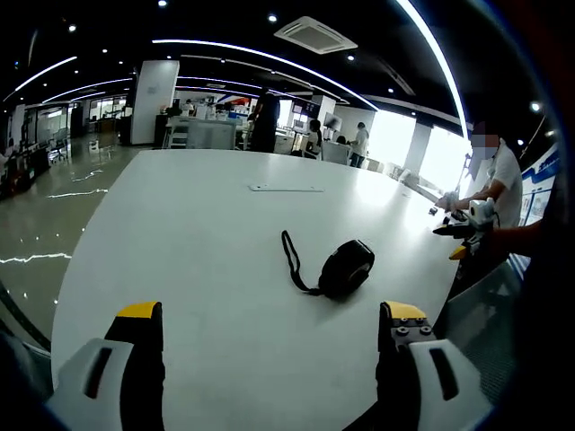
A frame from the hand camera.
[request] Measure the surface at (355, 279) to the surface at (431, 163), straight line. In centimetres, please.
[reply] About 596.2 centimetres apart.
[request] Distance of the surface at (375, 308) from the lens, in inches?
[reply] Somewhere near 10.3 inches.
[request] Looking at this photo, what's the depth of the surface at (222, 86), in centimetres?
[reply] Depth: 545.7 centimetres.
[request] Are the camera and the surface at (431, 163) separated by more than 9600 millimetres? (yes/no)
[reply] no
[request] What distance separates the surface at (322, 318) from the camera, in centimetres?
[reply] Depth: 23.4 centimetres.
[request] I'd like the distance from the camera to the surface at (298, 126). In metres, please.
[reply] Roughly 3.695 metres.
